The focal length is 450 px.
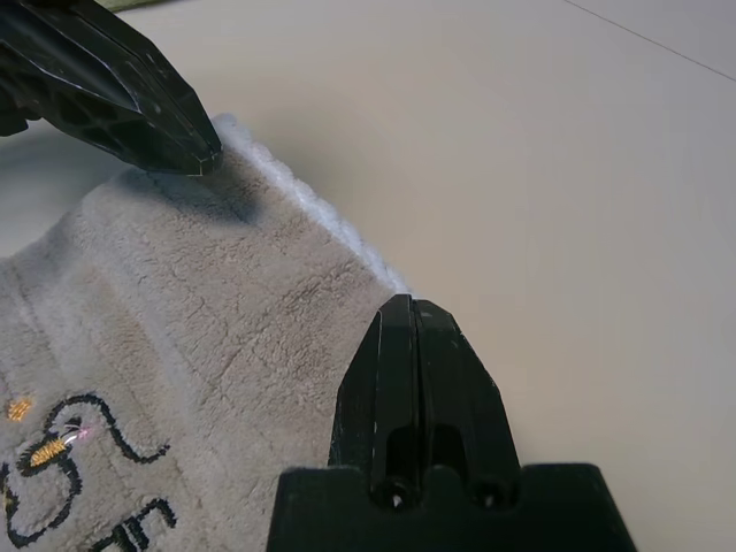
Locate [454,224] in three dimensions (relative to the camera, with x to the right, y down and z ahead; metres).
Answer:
(0.041, -0.021, 0.201)

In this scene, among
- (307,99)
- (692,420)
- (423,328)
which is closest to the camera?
(423,328)

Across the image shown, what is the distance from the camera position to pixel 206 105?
0.24m

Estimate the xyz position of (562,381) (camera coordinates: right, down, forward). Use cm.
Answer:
(7.0, 3.8, 15.8)

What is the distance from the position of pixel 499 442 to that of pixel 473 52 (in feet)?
0.95

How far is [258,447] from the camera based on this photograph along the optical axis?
0.398ft

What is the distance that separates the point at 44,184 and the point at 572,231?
0.23m

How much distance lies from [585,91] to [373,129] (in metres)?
0.14

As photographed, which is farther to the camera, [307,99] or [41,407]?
[307,99]

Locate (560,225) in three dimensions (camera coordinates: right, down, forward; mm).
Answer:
(89, -21, 205)

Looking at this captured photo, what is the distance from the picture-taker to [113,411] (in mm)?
127

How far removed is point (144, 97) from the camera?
122 mm

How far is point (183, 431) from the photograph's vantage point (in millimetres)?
124

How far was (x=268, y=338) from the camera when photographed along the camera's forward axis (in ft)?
0.46

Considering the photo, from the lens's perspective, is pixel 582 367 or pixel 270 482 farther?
pixel 582 367

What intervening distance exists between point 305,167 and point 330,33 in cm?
14.0

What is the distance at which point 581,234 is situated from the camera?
0.20 m

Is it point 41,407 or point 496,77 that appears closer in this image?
point 41,407

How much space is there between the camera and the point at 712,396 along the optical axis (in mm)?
157

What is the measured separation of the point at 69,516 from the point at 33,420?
3.0cm

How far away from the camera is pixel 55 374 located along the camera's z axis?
0.435 feet

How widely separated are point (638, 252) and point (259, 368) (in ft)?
0.55

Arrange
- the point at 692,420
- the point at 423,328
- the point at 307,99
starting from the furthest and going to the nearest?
the point at 307,99 → the point at 692,420 → the point at 423,328
